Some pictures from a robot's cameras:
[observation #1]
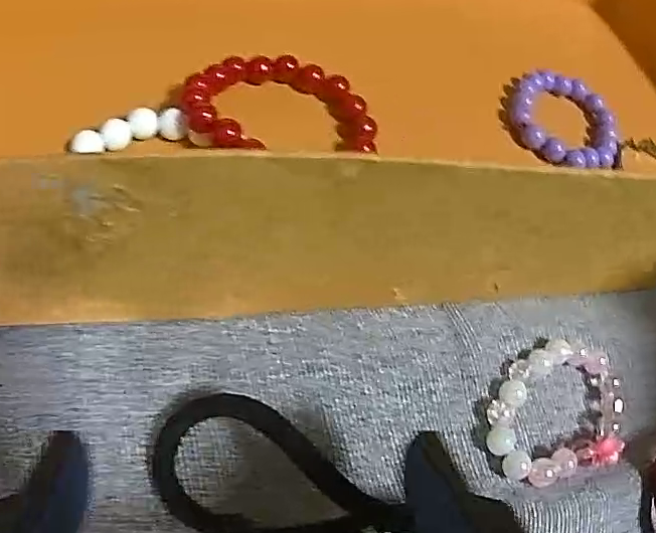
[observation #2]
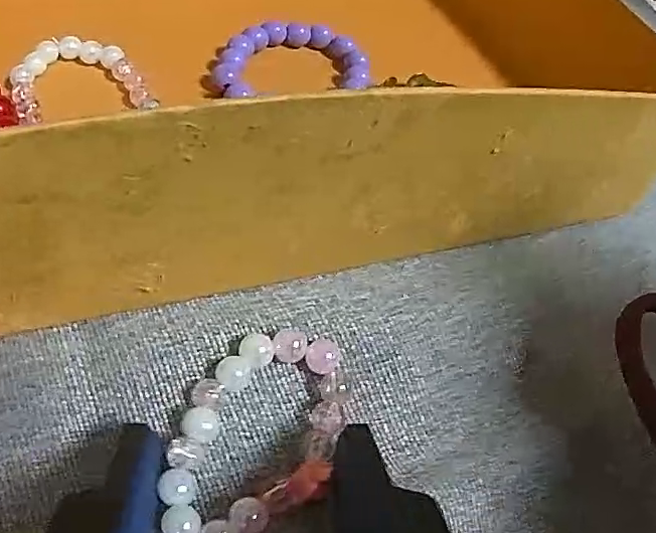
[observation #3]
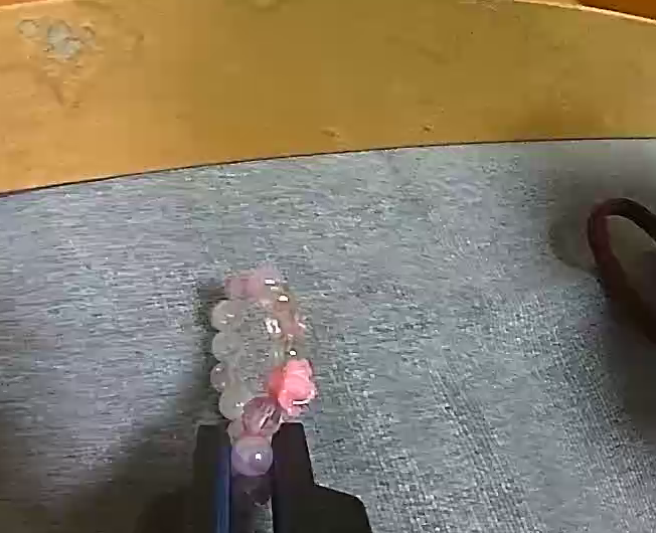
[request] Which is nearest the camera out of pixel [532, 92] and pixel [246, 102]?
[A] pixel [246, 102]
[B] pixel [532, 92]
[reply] A
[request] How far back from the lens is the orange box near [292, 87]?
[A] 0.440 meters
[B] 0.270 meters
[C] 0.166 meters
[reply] C
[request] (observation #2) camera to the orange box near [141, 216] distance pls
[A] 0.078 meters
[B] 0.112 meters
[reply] B
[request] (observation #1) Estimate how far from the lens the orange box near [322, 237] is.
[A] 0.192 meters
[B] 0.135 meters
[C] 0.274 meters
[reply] B
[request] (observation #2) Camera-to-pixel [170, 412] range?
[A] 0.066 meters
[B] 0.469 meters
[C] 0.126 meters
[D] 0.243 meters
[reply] C
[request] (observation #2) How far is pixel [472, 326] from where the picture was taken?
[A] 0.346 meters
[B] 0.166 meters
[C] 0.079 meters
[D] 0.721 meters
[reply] B
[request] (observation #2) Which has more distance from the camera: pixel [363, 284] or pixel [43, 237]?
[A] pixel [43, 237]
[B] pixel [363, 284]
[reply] B
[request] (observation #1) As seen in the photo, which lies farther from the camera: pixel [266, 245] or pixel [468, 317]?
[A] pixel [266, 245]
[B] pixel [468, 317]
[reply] B
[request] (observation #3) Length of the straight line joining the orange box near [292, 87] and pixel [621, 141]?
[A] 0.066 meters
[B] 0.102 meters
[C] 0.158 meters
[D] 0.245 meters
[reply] C
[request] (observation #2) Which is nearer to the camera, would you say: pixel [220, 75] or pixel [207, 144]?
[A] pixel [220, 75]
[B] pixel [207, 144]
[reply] B
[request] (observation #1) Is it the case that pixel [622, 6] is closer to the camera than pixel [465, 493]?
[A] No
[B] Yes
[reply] A
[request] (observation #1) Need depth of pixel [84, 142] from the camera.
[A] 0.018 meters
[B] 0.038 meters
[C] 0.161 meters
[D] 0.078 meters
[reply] C
